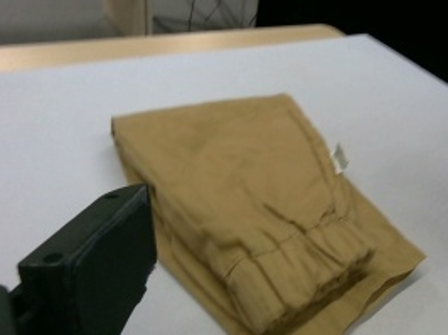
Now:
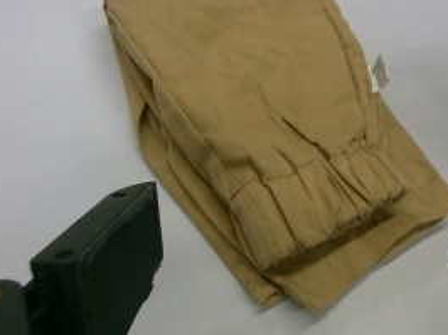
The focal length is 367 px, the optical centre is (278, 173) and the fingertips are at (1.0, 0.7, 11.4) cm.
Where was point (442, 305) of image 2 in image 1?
out of view
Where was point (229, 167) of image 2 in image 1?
[223, 249]
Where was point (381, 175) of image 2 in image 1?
[350, 241]
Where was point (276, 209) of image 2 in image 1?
[265, 280]
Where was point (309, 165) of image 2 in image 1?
[289, 240]
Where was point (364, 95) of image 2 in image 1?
[330, 176]
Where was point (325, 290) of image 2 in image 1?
out of view
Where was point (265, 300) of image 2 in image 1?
out of view
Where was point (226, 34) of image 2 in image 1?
[211, 142]
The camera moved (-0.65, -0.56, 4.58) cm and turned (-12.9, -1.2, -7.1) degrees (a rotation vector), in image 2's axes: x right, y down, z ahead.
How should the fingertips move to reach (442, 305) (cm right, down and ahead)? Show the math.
In image 1: out of view, so can't triangulate
Depth by eye ≈ 21.0 cm
Right of the camera = (x - centre x) × depth / focal length = (442 - 278) × 21.0 / 367 = 9.4 cm
Down from the camera = (y - centre y) × depth / focal length = (305 - 173) × 21.0 / 367 = 7.6 cm
From the fingertips = (right, down, depth) - fingertips = (9.4, 7.6, 21.0) - (1.0, 0.7, 11.4) = (8.4, 6.9, 9.6) cm
If I closed now, would that point be between the fingertips? no
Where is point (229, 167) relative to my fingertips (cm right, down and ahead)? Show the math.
In image 1: (223, 249)
Lens distortion: small
Corrected for the turn = (223, 249) rotated by (12.9, 1.2, 7.1) degrees = (228, 159)
Parallax in y = 159 - 167 = -8 px, too small to triangulate
Depth by eye ≈ 18.4 cm
Right of the camera = (x - centre x) × depth / focal length = (229 - 278) × 18.4 / 367 = -2.5 cm
Down from the camera = (y - centre y) × depth / focal length = (167 - 173) × 18.4 / 367 = -0.3 cm
From the fingertips = (right, down, depth) - fingertips = (-2.5, -0.3, 18.4) - (1.0, 0.7, 11.4) = (-3.5, -1.0, 7.0) cm
If I closed now, would that point be between the fingertips? no
